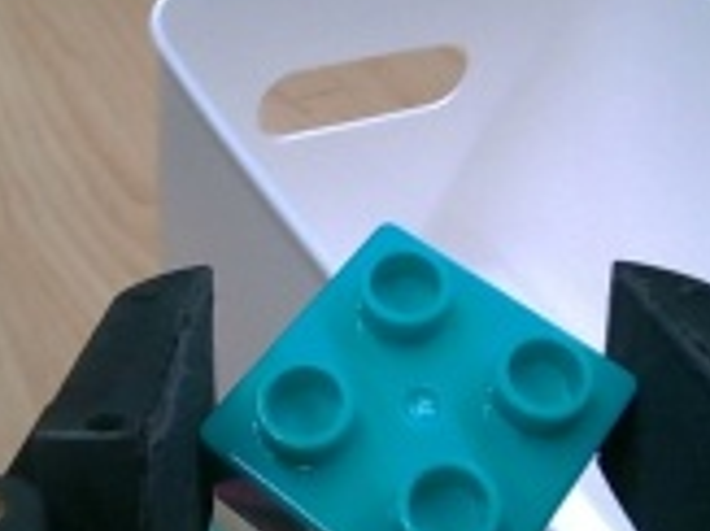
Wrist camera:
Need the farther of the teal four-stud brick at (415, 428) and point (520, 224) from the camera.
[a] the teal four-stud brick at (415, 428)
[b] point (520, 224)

[b]

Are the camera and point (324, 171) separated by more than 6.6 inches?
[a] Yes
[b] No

[a]

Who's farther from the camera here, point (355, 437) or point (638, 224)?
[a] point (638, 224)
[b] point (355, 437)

[a]

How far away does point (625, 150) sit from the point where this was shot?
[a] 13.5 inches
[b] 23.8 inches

[a]

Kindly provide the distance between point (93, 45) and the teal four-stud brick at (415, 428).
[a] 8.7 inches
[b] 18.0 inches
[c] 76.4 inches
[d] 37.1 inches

[b]

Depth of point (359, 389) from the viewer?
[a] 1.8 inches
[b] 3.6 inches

[b]

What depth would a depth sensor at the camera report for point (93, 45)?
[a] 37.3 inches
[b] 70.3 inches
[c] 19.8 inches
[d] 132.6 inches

[c]

